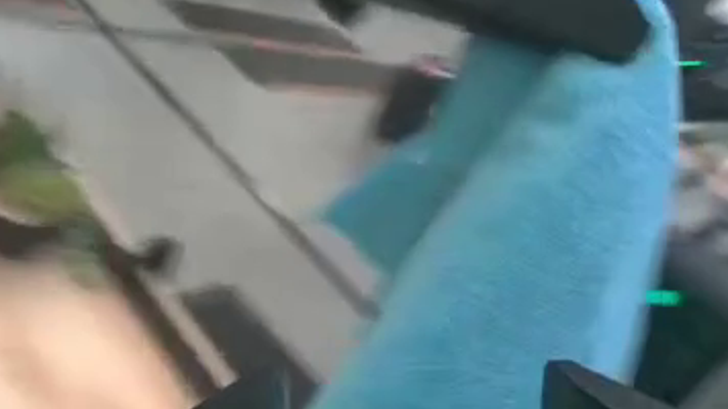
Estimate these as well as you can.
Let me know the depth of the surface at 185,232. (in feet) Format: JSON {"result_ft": 7.3}
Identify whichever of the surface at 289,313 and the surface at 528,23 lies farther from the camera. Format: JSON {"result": "surface at 289,313"}
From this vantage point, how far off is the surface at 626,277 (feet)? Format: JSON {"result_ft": 0.5}
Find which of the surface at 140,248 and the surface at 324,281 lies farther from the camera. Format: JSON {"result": "surface at 324,281"}
